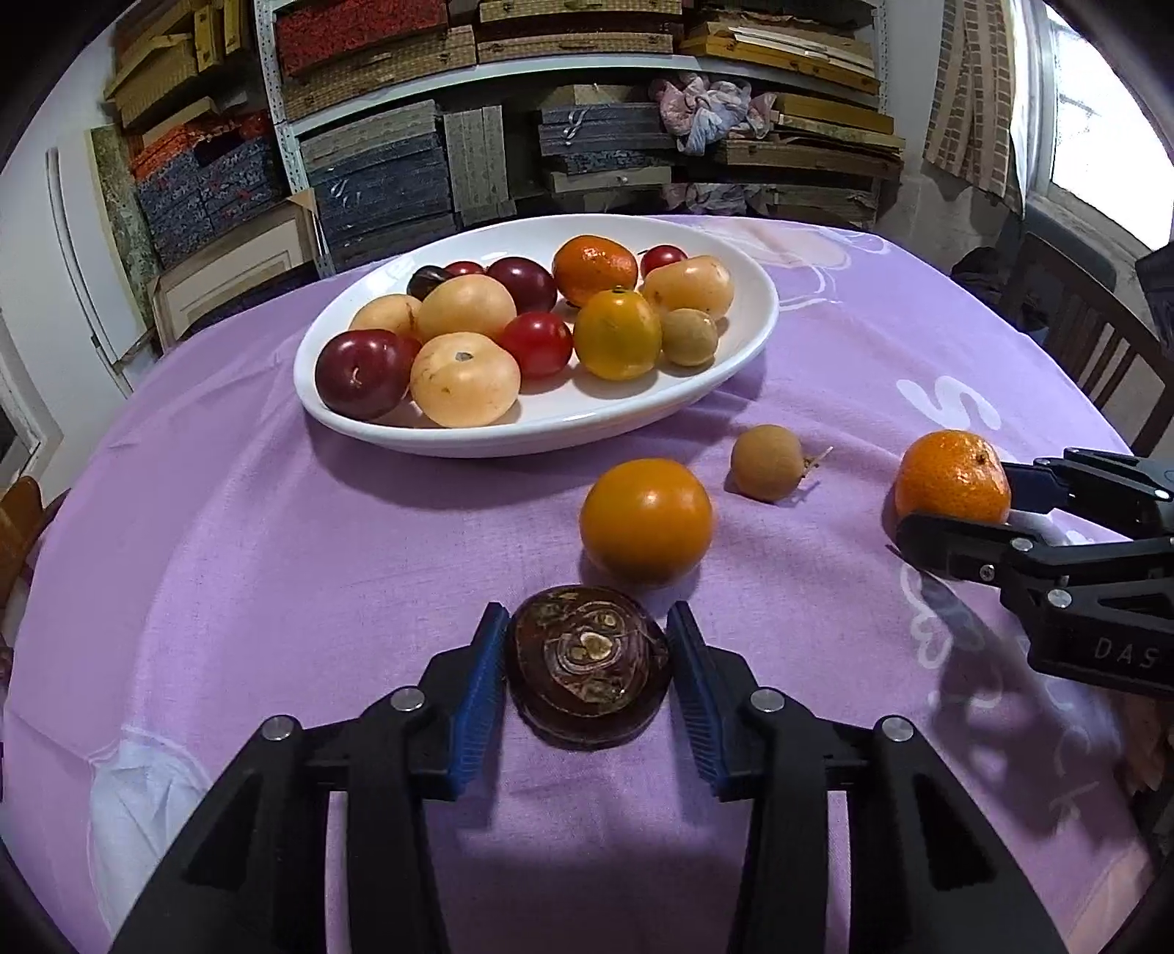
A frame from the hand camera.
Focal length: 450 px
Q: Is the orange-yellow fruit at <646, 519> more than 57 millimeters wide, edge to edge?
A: No
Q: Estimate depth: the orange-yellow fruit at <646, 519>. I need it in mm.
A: 114 millimeters
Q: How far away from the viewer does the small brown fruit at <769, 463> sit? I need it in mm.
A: 141 millimeters
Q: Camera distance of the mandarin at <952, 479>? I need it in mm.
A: 113 millimeters
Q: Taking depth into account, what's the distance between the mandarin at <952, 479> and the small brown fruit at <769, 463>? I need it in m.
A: 0.066 meters
